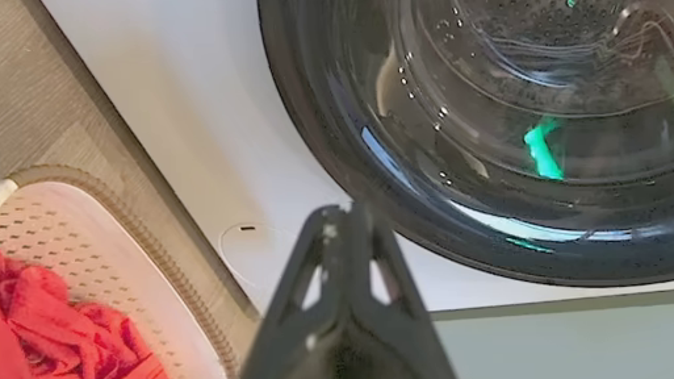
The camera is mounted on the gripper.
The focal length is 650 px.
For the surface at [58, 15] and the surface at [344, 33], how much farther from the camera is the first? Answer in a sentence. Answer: The surface at [58, 15] is more remote from the camera than the surface at [344, 33] by 10.7 centimetres.
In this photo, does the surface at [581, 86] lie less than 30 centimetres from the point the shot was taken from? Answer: No
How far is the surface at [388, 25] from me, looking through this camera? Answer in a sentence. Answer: Looking through the camera, the surface at [388, 25] is about 49.2 centimetres away.
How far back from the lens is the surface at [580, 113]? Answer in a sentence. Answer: The camera is separated from the surface at [580, 113] by 52.3 centimetres.
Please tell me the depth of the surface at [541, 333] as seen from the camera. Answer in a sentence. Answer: The surface at [541, 333] appears at a camera distance of 72.1 centimetres.
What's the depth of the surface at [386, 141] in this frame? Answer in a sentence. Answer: The scene depth at the surface at [386, 141] is 54.0 centimetres.
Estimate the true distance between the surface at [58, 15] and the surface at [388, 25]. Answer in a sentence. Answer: The straight-line distance between the surface at [58, 15] and the surface at [388, 25] is 31.8 centimetres.
